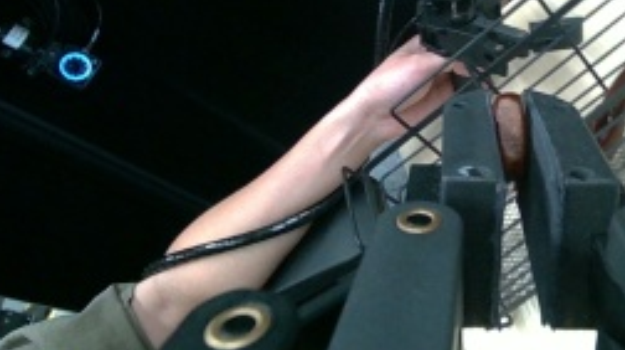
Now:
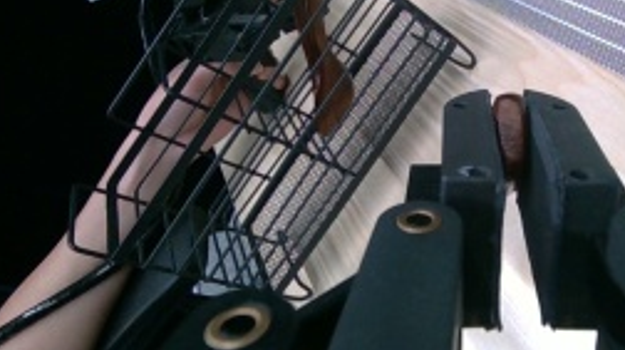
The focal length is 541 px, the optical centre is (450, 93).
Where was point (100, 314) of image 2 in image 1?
[276, 259]
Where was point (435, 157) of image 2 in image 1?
out of view
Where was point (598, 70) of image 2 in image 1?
out of view
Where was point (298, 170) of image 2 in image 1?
hidden
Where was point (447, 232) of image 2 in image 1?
on the gripper
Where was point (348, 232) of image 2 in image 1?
hidden
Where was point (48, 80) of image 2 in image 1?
out of view
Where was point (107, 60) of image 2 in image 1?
out of view
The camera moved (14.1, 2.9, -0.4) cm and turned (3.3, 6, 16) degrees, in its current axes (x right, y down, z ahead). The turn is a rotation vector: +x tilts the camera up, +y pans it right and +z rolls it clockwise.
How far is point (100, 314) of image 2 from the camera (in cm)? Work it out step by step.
Same point in image 1: (276, 259)
Lens distortion: small
Corrected for the turn = (276, 259) rotated by (-3.3, -6, -16) degrees = (268, 353)
Shift in x = 268 − 100 = 168 px
Pixels from centre = 268 − 450 = -182 px
Depth = (focal length × move right − pixels from centre × move ahead) ÷ shift = (541 × 14.1 − (-182) × (-0.4)) ÷ 168 = (7628.1 − 72.8) ÷ 168 = 7555.3 ÷ 168 = 45.0 cm
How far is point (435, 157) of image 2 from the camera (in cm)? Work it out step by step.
Same point in image 1: out of view, so can't triangulate
Depth ≈ 34.2 cm
